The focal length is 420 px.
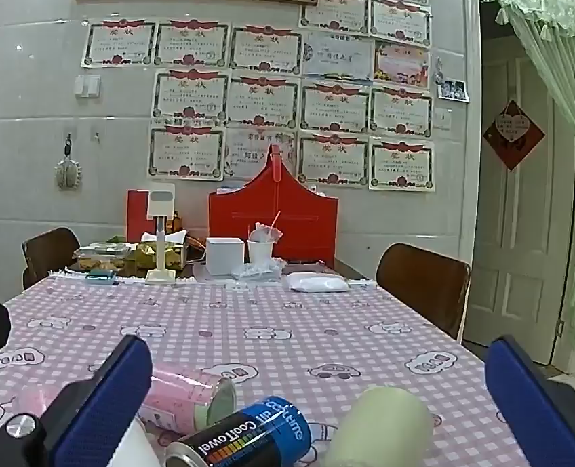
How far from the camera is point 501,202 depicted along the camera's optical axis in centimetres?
230.1

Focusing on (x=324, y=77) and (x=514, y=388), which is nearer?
(x=514, y=388)

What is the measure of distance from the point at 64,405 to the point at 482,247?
105.39 inches

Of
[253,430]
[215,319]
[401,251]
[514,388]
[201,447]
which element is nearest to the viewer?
[514,388]

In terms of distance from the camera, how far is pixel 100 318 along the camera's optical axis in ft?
2.271

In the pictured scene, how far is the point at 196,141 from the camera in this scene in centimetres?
146.5

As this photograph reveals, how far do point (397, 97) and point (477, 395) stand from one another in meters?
1.327

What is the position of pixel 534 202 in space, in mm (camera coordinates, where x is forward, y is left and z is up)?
(2111, -1418, 168)

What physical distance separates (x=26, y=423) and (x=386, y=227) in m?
1.605

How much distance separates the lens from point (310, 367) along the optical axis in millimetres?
562

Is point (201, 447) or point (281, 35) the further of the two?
point (281, 35)

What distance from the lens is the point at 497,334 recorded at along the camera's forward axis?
2.340 metres

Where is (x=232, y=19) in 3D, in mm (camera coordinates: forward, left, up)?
(1420, 218, 800)

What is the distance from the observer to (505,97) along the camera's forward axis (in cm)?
221.2

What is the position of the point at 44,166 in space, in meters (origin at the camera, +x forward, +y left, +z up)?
(1.387, 0.928, 0.245)

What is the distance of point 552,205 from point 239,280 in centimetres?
190.7

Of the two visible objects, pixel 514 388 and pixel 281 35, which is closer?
pixel 514 388

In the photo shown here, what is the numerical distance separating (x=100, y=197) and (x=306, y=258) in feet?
2.575

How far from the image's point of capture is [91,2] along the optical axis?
1.325m

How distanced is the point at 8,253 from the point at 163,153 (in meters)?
0.763

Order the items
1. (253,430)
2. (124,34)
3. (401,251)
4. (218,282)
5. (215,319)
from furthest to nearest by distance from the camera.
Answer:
(124,34), (401,251), (218,282), (215,319), (253,430)

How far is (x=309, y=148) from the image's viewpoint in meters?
1.528

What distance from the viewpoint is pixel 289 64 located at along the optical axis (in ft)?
4.841
